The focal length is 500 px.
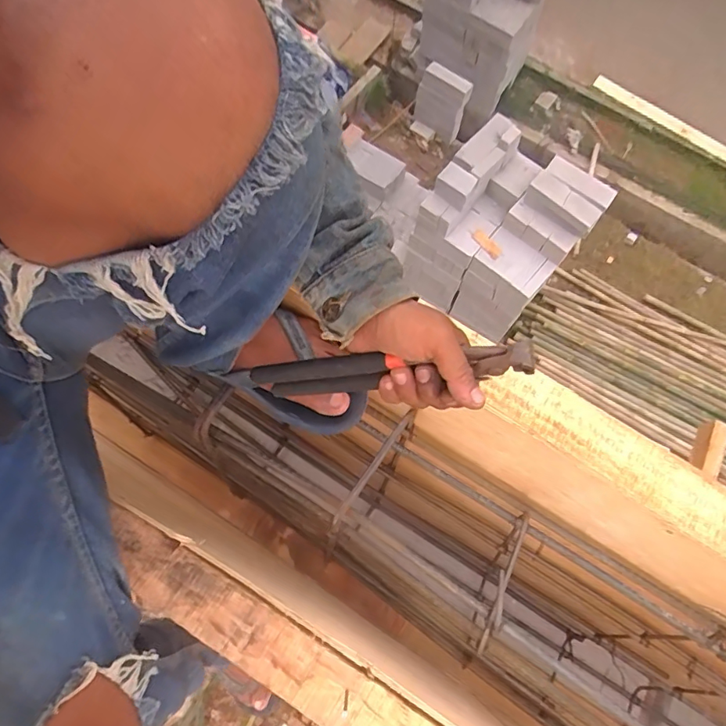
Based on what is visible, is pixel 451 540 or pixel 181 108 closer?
pixel 181 108

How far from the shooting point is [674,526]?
0.424m

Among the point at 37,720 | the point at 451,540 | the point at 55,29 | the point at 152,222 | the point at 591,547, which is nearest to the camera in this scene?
the point at 55,29

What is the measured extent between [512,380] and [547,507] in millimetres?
173

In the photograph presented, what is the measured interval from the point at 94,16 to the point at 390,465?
62.2 centimetres

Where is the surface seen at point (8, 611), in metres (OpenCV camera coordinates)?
(-0.257, 0.181, 0.351)

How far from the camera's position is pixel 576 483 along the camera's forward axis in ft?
1.534

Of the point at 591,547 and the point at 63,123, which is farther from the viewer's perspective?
the point at 591,547

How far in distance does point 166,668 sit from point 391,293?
43.3 cm

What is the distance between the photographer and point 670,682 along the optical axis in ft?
2.294

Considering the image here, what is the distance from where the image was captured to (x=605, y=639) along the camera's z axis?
2.386 feet

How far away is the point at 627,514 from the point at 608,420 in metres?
0.092

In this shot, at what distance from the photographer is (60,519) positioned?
0.382 meters

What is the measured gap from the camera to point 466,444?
544 millimetres

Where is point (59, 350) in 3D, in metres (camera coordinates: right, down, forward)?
(-0.230, -0.008, 0.385)

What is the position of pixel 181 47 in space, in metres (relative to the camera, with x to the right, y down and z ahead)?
(-0.052, -0.090, 0.153)

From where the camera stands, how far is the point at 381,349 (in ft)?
1.166

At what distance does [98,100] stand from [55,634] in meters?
0.390

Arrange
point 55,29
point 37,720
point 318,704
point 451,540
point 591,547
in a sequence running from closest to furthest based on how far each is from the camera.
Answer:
point 55,29 → point 37,720 → point 318,704 → point 591,547 → point 451,540

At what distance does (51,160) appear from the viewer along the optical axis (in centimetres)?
15.4

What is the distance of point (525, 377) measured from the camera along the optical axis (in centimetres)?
47.0

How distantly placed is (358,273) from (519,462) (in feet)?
0.926
